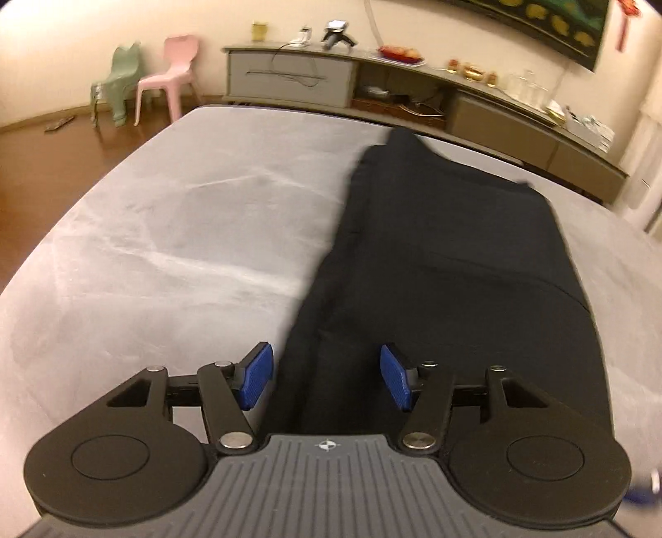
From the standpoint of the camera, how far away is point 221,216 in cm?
26.6

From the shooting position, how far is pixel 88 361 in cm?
15.0

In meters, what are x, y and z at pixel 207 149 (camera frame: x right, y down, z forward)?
(-0.155, -0.159, 0.353)

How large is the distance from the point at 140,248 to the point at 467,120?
1585mm

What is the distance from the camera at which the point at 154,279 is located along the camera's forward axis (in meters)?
0.21

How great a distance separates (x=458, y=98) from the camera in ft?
4.09

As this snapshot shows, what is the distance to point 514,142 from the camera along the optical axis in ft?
4.50

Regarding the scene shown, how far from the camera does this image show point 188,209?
26.7 cm

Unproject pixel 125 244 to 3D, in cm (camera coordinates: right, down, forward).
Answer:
(-17.5, -2.4, 22.3)

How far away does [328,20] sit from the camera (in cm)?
120.8

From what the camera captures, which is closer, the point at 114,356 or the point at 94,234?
the point at 114,356

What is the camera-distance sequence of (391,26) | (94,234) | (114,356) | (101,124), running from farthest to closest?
(101,124), (391,26), (94,234), (114,356)

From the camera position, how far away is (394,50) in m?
1.28

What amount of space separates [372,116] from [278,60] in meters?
0.53

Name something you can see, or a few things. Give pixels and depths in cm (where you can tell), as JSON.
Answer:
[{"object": "green chair", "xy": [120, 78], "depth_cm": 126.6}, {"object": "wooden floor", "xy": [49, 165]}, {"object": "long grey sideboard", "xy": [289, 78], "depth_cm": 126.2}, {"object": "grey table", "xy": [186, 231], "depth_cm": 24.6}, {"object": "black garment", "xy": [447, 257]}, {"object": "pink chair", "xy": [175, 73]}]

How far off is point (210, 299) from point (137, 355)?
0.216ft

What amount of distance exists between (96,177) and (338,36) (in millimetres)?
1385

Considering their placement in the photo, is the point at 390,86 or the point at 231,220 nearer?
the point at 231,220
